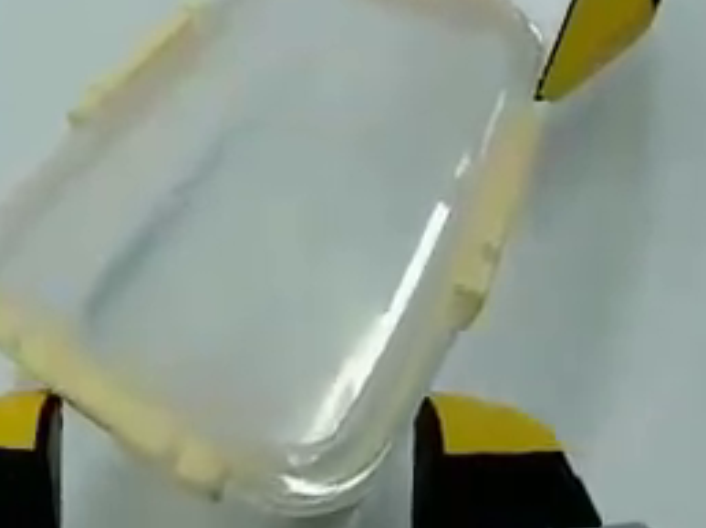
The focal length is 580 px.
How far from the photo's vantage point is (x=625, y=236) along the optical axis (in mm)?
222

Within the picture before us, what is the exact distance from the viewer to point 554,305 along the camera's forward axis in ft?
0.670

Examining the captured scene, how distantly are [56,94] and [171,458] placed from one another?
0.207 meters

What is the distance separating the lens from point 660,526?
163 mm

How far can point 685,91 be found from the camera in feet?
0.902

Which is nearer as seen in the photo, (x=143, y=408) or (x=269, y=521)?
(x=143, y=408)

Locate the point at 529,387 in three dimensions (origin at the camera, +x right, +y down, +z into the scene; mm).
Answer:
(60, 43, 188)

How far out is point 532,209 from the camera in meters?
0.226

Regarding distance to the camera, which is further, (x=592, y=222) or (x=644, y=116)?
(x=644, y=116)

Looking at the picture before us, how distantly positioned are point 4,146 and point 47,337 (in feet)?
0.518

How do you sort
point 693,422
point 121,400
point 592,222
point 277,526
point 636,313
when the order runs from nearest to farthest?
point 121,400
point 277,526
point 693,422
point 636,313
point 592,222

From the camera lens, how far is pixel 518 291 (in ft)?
0.677

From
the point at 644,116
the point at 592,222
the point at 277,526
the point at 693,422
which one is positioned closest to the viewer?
the point at 277,526

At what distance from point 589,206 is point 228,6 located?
164 mm

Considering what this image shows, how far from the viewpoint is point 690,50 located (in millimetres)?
296

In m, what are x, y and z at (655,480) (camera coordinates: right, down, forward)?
(0.106, 0.079, 0.172)

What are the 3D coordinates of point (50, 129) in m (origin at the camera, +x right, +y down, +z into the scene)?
(-0.133, -0.056, 0.225)

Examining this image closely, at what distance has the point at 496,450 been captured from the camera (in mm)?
94

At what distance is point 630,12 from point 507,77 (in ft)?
0.166

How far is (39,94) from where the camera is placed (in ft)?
0.775

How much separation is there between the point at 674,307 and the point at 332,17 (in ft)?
0.576

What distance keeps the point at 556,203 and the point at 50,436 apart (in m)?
0.201

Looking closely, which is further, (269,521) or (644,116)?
(644,116)
